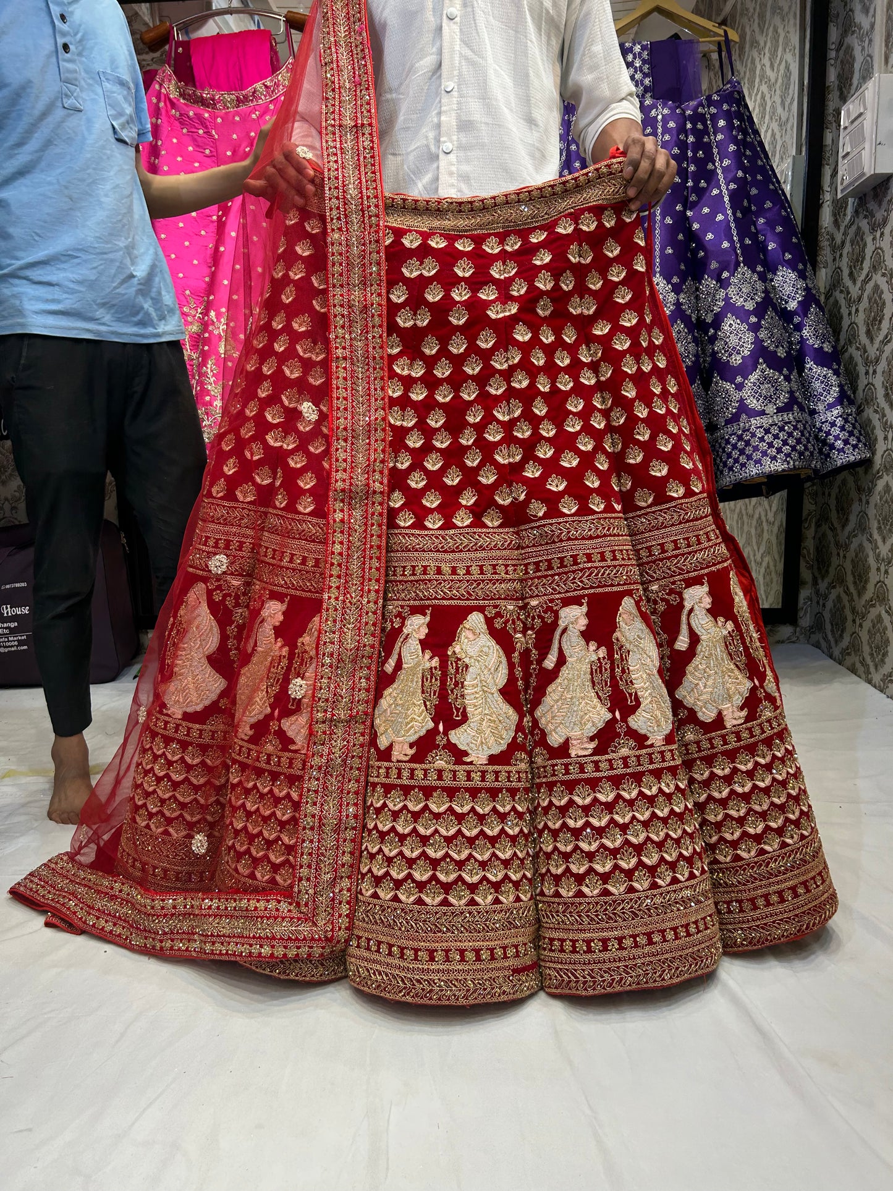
(1) Please report the distance between the lens and the purple lehenga on hanger seen at x=741, y=282. Answer in a sentence.
Solution: The purple lehenga on hanger seen at x=741, y=282 has a depth from the camera of 2.21 m.
(2) Quick check: width of the red lehenga skirt seen at x=490, y=651? Answer in a sentence.
Solution: The red lehenga skirt seen at x=490, y=651 is roughly 0.97 m across.
(3) Please report the distance between the lens and the red lehenga skirt seen at x=490, y=651. Answer in a sentence.
Solution: The camera sees the red lehenga skirt seen at x=490, y=651 at a depth of 1.32 m.
